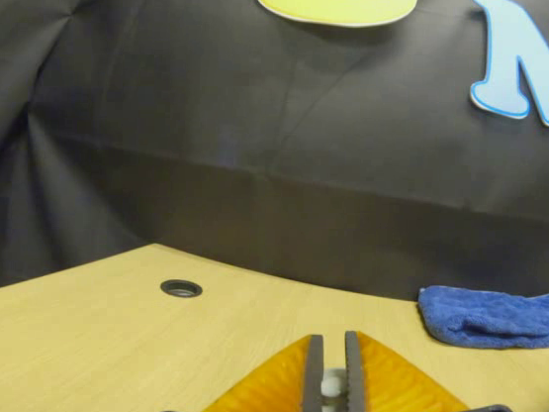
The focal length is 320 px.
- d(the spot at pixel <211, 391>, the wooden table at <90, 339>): 13.0 cm
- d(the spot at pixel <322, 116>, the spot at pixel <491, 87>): 30.4 cm
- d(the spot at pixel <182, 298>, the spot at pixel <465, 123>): 52.0 cm
